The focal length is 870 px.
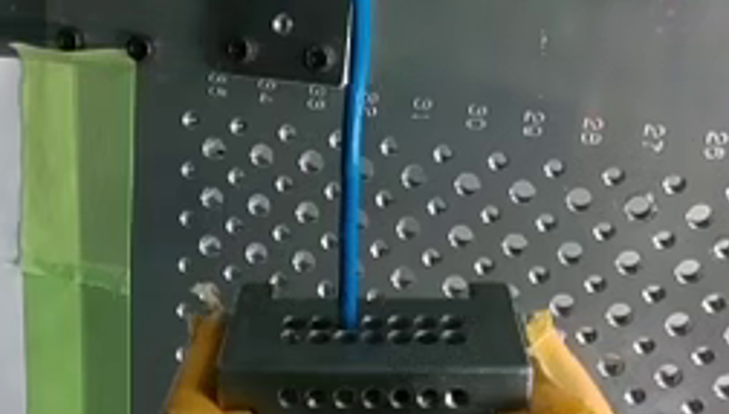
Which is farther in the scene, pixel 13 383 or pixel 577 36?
pixel 13 383

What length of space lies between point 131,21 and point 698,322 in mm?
237

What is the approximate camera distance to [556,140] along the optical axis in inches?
12.04

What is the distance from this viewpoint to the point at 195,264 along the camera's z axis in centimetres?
35.3

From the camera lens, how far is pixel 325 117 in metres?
0.33

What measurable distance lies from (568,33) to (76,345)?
0.24 m

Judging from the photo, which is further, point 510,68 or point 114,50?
point 114,50

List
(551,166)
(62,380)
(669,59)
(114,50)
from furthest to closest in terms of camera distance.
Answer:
(62,380) > (114,50) > (551,166) > (669,59)

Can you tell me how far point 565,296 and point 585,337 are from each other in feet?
0.06

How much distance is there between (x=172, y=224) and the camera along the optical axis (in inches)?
13.84

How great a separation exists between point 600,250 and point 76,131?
209 mm

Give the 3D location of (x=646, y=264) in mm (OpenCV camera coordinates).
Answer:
(100, 20, 308)

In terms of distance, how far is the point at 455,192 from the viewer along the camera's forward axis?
1.047 feet

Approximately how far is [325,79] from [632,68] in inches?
4.17

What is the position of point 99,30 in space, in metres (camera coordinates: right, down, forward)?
(-0.103, -0.068, 0.339)

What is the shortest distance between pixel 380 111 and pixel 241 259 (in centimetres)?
8.3

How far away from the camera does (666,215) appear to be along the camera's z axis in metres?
0.30

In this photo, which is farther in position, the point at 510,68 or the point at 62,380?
the point at 62,380

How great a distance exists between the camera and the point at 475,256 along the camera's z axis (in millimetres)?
323

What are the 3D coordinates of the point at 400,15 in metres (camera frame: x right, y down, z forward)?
(0.013, -0.067, 0.309)

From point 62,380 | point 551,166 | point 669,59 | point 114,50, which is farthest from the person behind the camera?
point 62,380

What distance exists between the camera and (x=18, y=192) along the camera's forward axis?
0.37m

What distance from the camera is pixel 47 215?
1.196 feet
